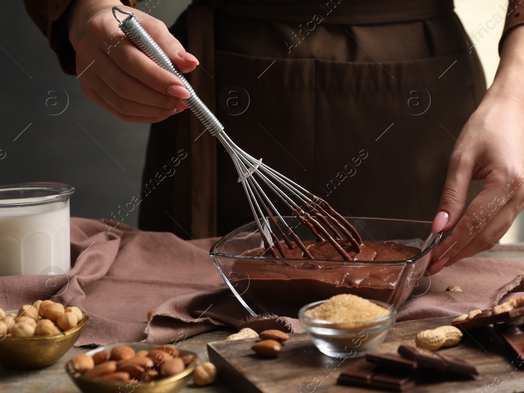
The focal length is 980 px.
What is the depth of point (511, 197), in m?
0.75
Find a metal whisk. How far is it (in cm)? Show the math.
Position in the image: (257, 170)
Opposite edges: (111, 8), (344, 258)
Apparent size = sqrt((344 - 111)^2 + (258 - 8)^2) = 342 px
True size: about 26.3 cm
Distance = focal length * true size / apparent size = 980 * 26.3 / 342 = 75.4 cm
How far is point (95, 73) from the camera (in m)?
0.73
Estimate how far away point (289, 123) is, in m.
0.94
